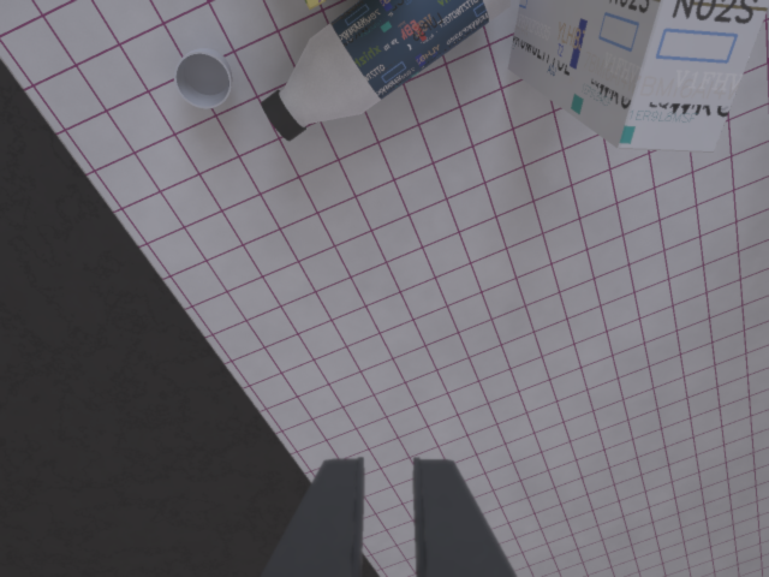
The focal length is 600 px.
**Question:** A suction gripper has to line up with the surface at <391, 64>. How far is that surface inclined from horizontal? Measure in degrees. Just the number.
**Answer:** 16

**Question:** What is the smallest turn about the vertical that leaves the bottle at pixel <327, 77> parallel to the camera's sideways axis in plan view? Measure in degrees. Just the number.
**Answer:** 34

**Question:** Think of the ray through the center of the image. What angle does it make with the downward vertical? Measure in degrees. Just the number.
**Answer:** 33

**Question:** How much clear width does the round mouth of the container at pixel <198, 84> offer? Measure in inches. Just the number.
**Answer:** 1.3

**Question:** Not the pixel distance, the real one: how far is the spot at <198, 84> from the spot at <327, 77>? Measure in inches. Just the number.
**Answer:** 3.8

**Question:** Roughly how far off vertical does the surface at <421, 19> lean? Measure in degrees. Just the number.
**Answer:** 83

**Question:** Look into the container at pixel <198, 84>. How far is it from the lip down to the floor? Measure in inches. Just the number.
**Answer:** 0.8

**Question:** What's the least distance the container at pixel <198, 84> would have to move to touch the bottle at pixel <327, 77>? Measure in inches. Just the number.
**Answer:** 0.8

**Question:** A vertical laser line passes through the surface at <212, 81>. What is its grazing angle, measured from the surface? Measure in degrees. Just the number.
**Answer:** 90

